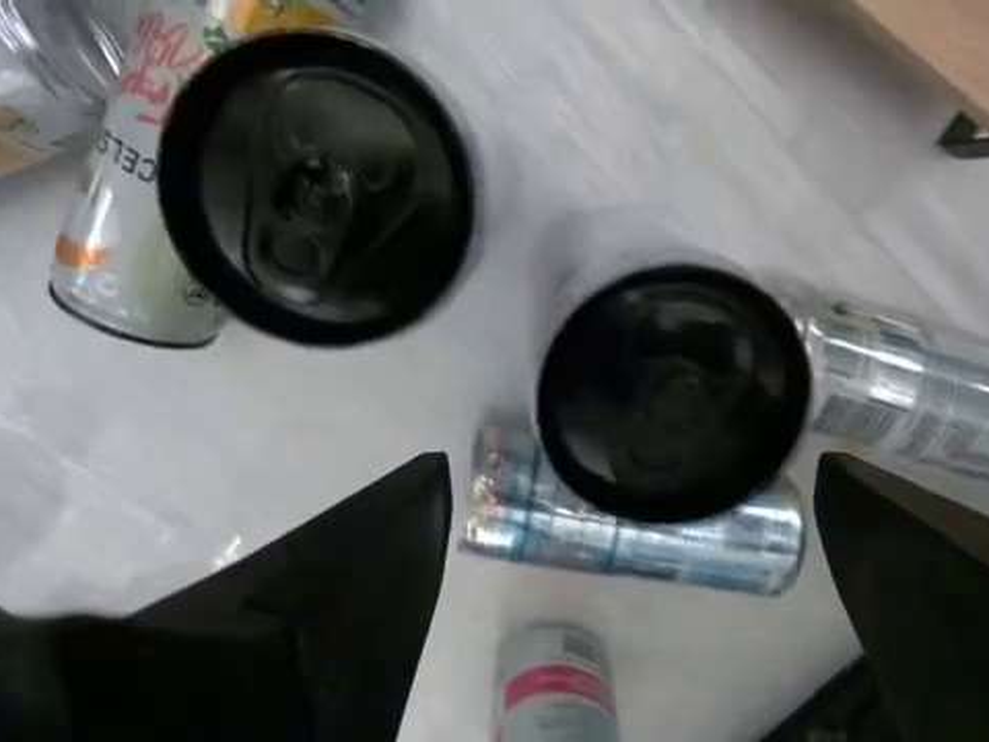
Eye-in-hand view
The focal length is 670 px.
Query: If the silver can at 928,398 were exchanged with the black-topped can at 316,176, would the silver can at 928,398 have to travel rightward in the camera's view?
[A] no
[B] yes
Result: A
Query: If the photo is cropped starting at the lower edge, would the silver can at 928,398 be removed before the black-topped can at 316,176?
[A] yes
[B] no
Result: A
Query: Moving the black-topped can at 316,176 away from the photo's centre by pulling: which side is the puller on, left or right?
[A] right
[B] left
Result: B
